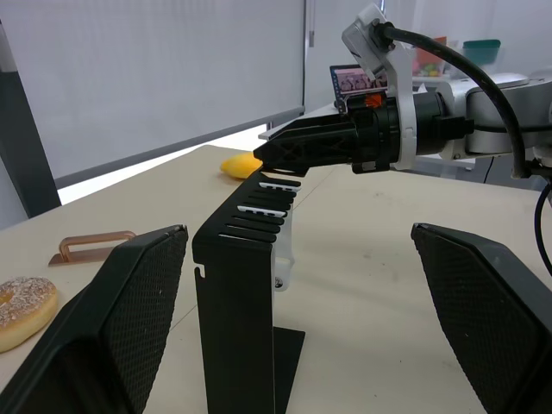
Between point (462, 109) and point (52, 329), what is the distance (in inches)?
10.54

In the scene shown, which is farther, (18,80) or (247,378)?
(18,80)

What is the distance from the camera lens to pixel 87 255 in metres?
0.462

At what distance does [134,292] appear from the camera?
2.65 inches

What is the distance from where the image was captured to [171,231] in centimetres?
9.1

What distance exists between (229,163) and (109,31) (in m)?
0.489

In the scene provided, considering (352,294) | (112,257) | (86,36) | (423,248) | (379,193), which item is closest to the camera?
(112,257)

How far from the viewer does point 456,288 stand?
80 millimetres

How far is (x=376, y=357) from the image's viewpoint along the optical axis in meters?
0.312

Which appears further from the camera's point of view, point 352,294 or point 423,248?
point 352,294

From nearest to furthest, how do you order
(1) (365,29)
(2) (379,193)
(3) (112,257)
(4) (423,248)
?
(3) (112,257), (4) (423,248), (1) (365,29), (2) (379,193)

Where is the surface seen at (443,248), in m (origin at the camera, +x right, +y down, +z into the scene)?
(0.041, 0.010, 0.083)

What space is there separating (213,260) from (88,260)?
0.346m

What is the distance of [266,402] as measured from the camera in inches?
8.58

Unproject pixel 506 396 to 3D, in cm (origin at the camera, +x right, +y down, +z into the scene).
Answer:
(4.4, 3.6, 6.3)

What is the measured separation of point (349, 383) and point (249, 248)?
0.186m

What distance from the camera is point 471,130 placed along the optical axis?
237 mm

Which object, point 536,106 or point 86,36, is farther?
point 86,36

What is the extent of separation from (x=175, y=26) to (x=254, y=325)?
105.6cm

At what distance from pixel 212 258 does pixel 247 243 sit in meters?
0.023

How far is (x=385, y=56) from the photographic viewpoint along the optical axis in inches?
8.64

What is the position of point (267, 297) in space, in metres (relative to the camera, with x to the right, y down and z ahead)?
(-0.004, 0.050, 0.188)

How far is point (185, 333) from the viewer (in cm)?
34.3
